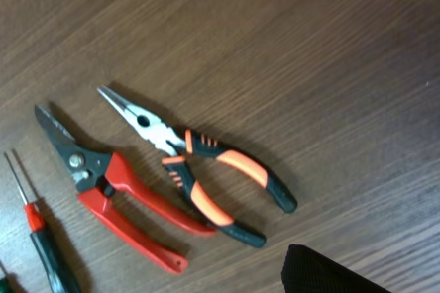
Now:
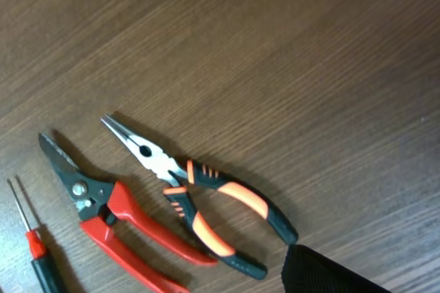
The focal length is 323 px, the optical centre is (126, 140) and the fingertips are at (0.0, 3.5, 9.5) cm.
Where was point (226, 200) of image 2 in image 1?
[225, 170]
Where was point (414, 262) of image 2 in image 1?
[413, 228]
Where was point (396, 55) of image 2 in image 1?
[402, 18]
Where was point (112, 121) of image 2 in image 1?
[109, 91]
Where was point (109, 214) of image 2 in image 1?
[107, 185]
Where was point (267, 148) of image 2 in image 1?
[267, 117]
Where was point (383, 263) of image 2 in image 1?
[381, 230]
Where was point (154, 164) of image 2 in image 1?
[152, 135]
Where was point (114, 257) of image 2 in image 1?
[113, 229]
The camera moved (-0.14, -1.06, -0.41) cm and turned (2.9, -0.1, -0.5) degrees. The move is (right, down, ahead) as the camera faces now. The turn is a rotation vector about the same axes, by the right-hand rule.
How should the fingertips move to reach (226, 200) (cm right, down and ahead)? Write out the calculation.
Match in image 1: (225, 170)
Lens distortion: small
With the camera's turn undone = (225, 170) rotated by (-2.9, 0.1, 0.5) degrees = (226, 187)
Disparity in y = 187 - 200 = -13 px
Pixels from centre = 187 - 140 = 47 px
Depth = (focal length * move down - pixels from centre * move ahead) / disparity = (323 * (-1.06) - 47 * (-0.41)) / (-13) = (-342.38 - (-19.27)) / (-13) = -323.11 / (-13) = 24.9 cm
Right of the camera = (x - centre x) * depth / focal length = (226 - 126) * 24.9 / 323 = 7.7 cm
Down from the camera = (y - centre y) * depth / focal length = (200 - 140) * 24.9 / 323 = 4.6 cm
From the fingertips = (right, down, depth) - fingertips = (7.7, 4.6, 24.9) - (0.0, 3.5, 9.5) = (7.7, 1.1, 15.4) cm
Between the fingers? no
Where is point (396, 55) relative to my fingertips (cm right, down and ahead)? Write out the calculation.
Match in image 1: (402, 18)
Lens distortion: small, but there's too little parallax to triangulate reliably
Estimated depth ~ 21.8 cm
Right of the camera ~ 18.5 cm
Down from the camera ~ -5.8 cm
From the fingertips = (right, down, depth) - fingertips = (18.5, -5.8, 21.8) - (0.0, 3.5, 9.5) = (18.5, -9.3, 12.3) cm
Between the fingers? no
